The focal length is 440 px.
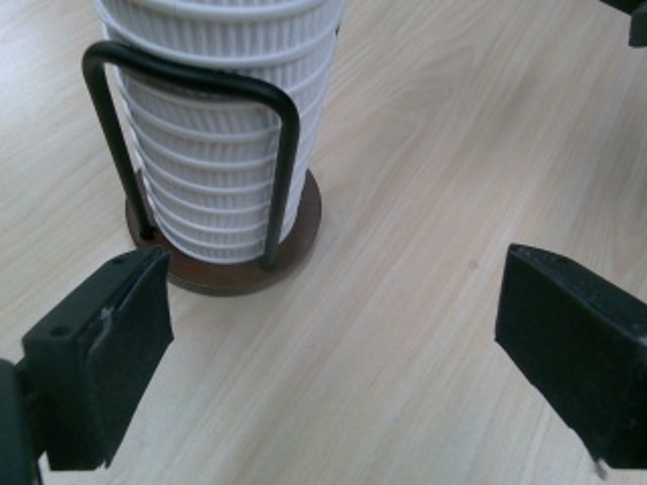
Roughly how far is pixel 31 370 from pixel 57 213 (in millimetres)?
196

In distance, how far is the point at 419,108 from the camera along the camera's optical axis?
1.086 ft

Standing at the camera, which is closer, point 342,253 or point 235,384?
point 235,384

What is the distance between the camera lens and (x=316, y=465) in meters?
0.19

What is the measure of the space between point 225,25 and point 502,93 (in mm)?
309

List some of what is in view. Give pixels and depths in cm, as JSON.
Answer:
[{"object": "cups", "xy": [217, 132], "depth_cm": 14.1}]

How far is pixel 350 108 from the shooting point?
1.035 ft

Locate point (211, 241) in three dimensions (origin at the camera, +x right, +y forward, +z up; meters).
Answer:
(-0.053, 0.202, 0.001)

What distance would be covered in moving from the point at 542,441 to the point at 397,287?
0.10m

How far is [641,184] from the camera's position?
1.110ft

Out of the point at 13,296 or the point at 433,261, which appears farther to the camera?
the point at 433,261

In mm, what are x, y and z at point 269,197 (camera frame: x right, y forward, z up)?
(-23, 181, 19)

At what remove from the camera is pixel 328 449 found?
0.20 meters

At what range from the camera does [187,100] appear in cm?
12.9

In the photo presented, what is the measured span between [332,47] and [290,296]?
0.421ft

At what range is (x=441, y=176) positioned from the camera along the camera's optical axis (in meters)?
0.30

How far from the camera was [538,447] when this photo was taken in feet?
0.72

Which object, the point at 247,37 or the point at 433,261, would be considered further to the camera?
the point at 433,261
